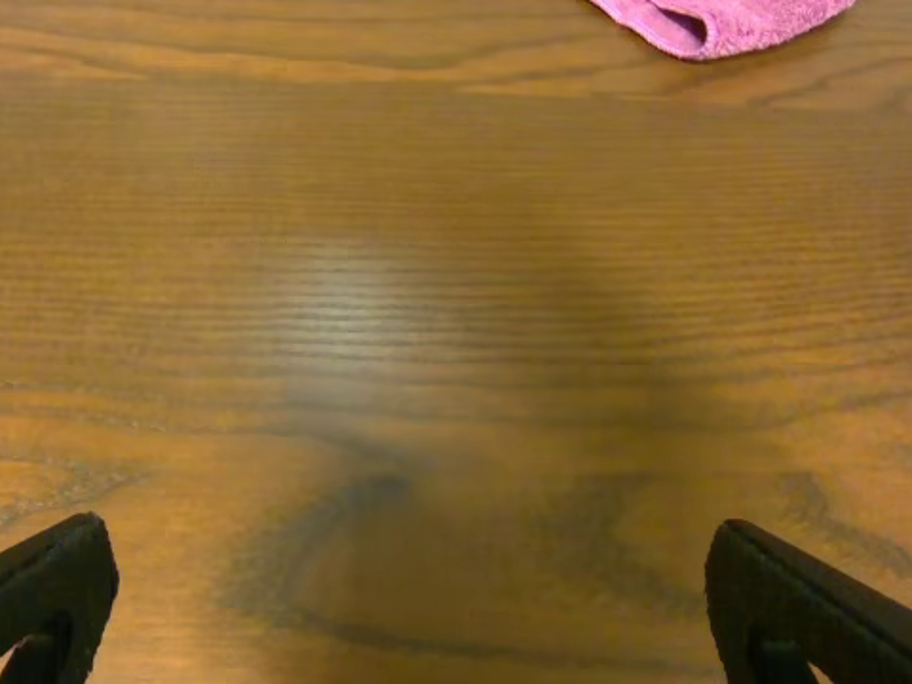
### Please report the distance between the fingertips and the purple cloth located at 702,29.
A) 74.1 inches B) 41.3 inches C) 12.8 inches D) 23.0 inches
C

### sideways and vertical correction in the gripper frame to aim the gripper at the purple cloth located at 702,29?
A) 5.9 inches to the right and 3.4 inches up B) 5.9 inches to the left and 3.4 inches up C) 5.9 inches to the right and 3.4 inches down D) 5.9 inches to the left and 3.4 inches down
A

